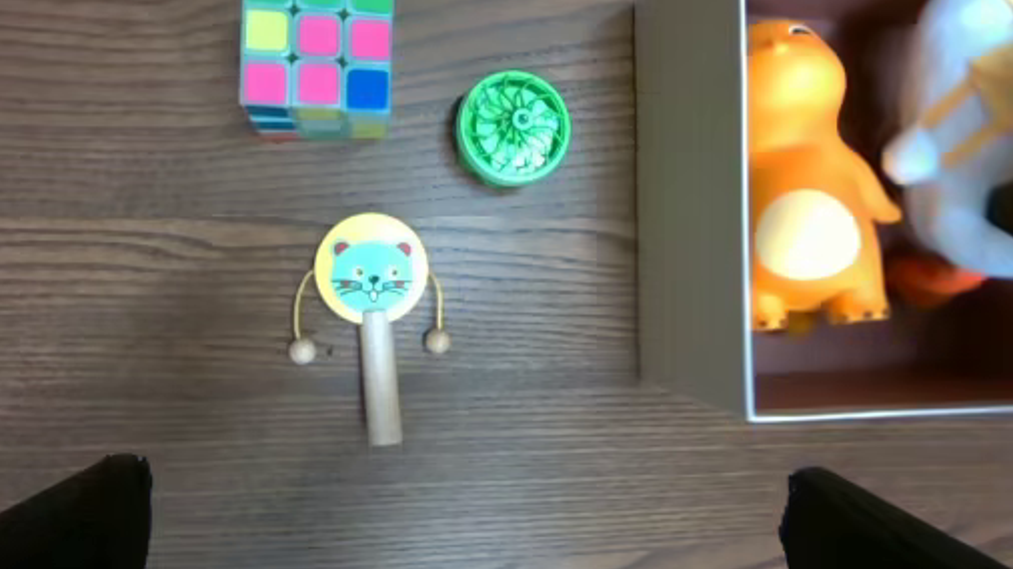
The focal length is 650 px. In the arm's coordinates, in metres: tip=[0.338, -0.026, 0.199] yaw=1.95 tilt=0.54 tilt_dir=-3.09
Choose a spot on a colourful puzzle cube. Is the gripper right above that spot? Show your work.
Colourful puzzle cube: pixel (315, 95)
Where the gripper would land: (386, 354)
Error right in the image: about -0.030 m
Error up in the image: about 0.102 m
Image right, in the arm's axes = (cos(yaw), sin(yaw)) = (cos(1.95), sin(1.95)) = (-0.370, 0.929)
Image up, in the arm's axes = (-sin(yaw), cos(yaw)) = (-0.929, -0.370)
Move = error right * image right + error up * image up = -0.030 * (-0.370, 0.929) + 0.102 * (-0.929, -0.370) = (-0.084, -0.066) m
Target = tip + move = (0.338, -0.026) + (-0.084, -0.066) = (0.254, -0.092) m
Distance to move = sqrt((-0.084)^2 + (-0.066)^2) = 0.107 m
Lined up (within 0.02 m)? 0.107 >= 0.02, so no
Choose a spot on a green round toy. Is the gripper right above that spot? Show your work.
Green round toy: pixel (515, 117)
Where the gripper would land: (386, 354)
Error right in the image: about 0.056 m
Error up in the image: about 0.107 m
Image right, in the arm's axes = (cos(yaw), sin(yaw)) = (cos(1.95), sin(1.95)) = (-0.370, 0.929)
Image up, in the arm's axes = (-sin(yaw), cos(yaw)) = (-0.929, -0.370)
Move = error right * image right + error up * image up = 0.056 * (-0.370, 0.929) + 0.107 * (-0.929, -0.370) = (-0.120, 0.012) m
Target = tip + move = (0.338, -0.026) + (-0.120, 0.012) = (0.218, -0.014) m
Distance to move = sqrt((-0.120)^2 + 0.012^2) = 0.121 m
Lined up (within 0.02 m)? 0.121 >= 0.02, so no
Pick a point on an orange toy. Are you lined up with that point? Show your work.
Orange toy: pixel (817, 197)
Where the gripper would land: (386, 354)
Error right in the image: about 0.173 m
Error up in the image: about 0.069 m
Image right, in the arm's axes = (cos(yaw), sin(yaw)) = (cos(1.95), sin(1.95)) = (-0.370, 0.929)
Image up, in the arm's axes = (-sin(yaw), cos(yaw)) = (-0.929, -0.370)
Move = error right * image right + error up * image up = 0.173 * (-0.370, 0.929) + 0.069 * (-0.929, -0.370) = (-0.128, 0.135) m
Target = tip + move = (0.338, -0.026) + (-0.128, 0.135) = (0.210, 0.109) m
Distance to move = sqrt((-0.128)^2 + 0.135^2) = 0.186 m
Lined up (within 0.02 m)? 0.186 >= 0.02, so no
